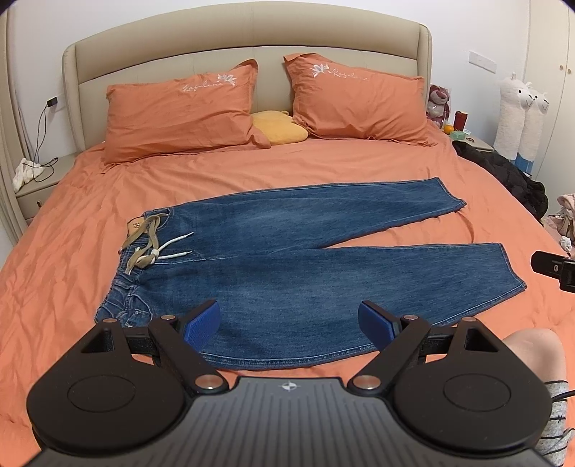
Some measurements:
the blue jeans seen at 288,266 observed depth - 548 mm
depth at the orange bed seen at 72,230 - 591 mm
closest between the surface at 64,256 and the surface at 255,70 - the surface at 64,256
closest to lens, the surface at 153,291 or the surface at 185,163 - the surface at 153,291
